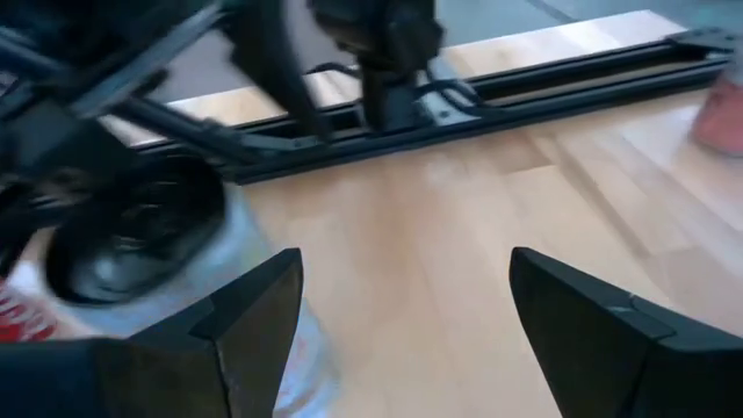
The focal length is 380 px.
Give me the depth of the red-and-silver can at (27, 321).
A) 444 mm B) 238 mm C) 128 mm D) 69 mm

B

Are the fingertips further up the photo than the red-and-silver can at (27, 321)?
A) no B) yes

B

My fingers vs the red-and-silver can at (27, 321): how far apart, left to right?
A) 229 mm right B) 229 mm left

B

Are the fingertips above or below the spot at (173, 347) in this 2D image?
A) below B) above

B

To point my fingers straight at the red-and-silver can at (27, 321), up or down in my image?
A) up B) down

B

